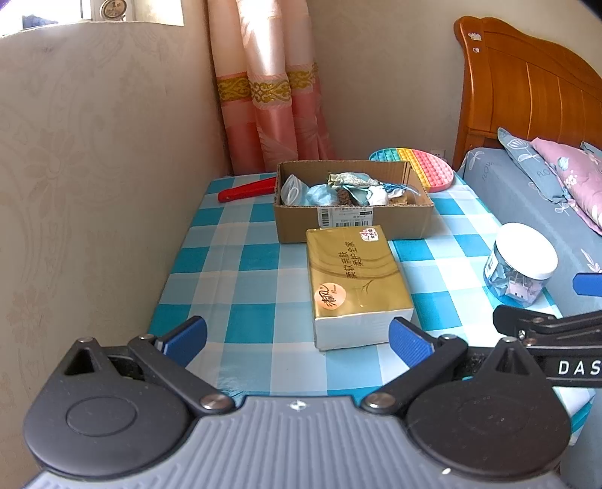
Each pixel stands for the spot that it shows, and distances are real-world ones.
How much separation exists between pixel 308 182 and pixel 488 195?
0.808 meters

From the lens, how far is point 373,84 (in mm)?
1011

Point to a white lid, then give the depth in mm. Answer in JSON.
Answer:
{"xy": [520, 264], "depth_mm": 255}

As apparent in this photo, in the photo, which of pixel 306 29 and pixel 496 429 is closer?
pixel 496 429

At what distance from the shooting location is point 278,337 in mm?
298

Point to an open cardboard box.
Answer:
(352, 201)

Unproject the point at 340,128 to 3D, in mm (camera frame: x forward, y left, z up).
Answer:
(1151, -190, 556)

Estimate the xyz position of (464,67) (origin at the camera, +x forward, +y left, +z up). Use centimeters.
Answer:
(89.4, -75.5, 84.4)

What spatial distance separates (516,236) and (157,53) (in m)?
0.575

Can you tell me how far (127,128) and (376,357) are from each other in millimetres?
389

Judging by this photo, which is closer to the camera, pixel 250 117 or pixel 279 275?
pixel 279 275

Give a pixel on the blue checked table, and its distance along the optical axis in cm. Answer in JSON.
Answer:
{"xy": [233, 271], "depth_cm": 38.2}

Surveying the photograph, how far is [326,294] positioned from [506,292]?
0.250 metres

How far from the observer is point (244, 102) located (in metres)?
0.603

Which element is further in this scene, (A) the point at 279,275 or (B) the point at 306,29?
(B) the point at 306,29

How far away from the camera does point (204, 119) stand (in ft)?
1.769

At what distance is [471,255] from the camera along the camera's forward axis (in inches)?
14.41

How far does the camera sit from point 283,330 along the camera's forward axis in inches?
12.01

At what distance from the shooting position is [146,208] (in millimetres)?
331

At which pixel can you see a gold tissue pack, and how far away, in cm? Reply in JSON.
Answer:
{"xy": [356, 281], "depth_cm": 27.0}

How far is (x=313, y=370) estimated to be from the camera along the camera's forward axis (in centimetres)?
26.6
